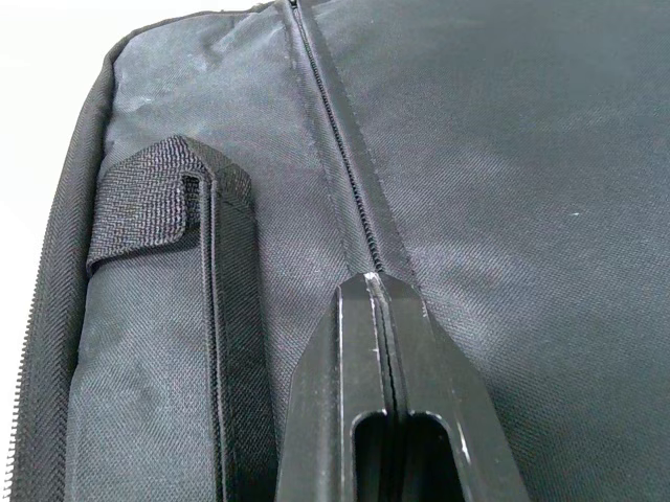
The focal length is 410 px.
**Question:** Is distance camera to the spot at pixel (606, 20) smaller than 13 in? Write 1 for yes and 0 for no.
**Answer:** 1

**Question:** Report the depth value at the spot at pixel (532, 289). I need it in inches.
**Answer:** 3.8 in

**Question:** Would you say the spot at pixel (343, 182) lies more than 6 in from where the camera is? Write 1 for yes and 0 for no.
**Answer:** 0

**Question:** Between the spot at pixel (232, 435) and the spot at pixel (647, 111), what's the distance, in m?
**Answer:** 0.149 m

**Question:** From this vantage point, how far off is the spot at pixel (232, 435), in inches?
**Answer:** 3.2 in

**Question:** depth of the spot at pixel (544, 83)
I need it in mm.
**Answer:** 137 mm

